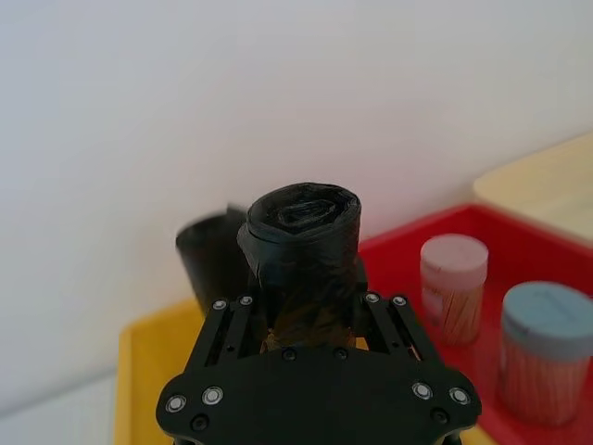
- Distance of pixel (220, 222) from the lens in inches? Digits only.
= 9
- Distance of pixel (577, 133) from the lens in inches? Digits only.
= 18
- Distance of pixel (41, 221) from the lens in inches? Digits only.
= 11
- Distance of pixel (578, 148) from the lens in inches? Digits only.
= 19
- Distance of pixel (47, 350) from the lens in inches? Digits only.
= 13
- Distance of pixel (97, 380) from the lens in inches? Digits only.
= 14
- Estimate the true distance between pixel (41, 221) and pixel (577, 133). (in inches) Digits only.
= 24
